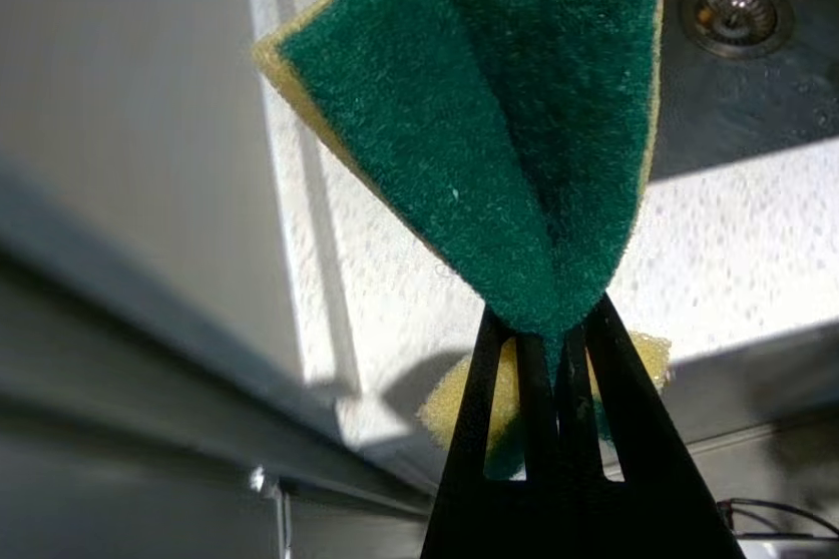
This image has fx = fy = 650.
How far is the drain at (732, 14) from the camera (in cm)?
67.9
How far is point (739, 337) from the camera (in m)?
0.330
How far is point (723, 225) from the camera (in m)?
0.352
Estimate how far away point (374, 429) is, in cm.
32.0
